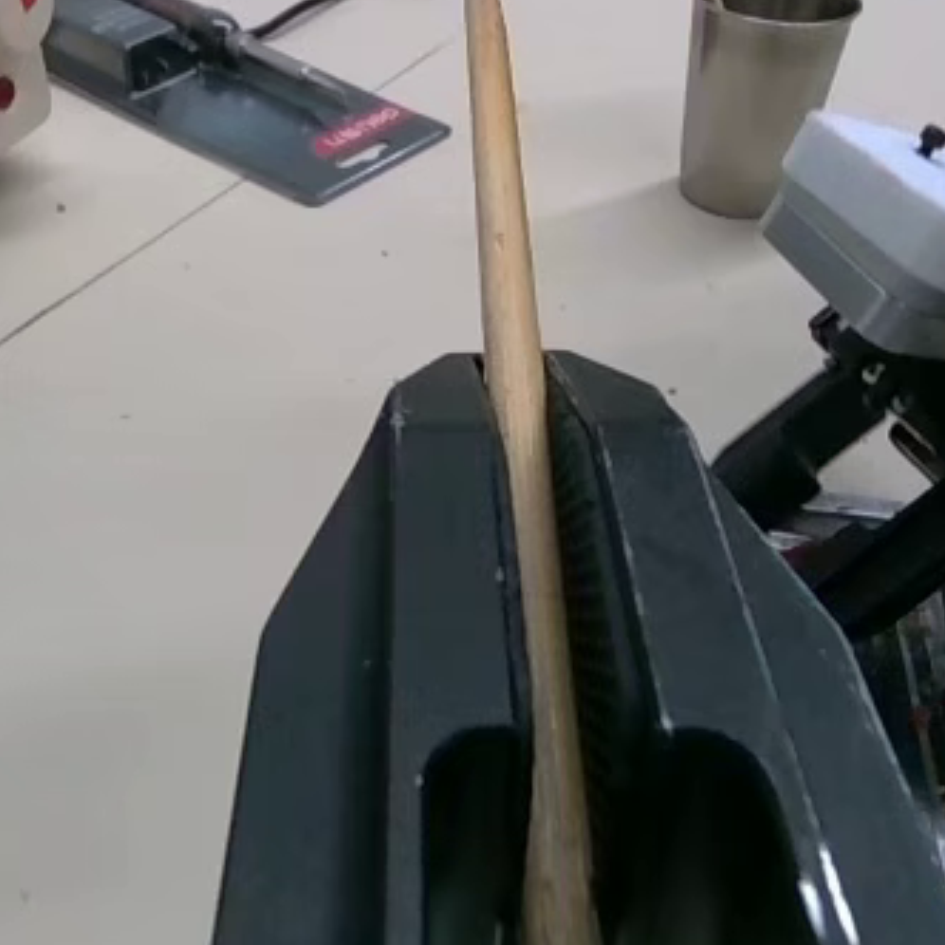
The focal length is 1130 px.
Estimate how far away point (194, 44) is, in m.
0.54
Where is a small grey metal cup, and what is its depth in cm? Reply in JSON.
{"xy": [767, 49], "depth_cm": 40.8}
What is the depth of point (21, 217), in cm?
43.8
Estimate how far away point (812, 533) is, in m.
0.29
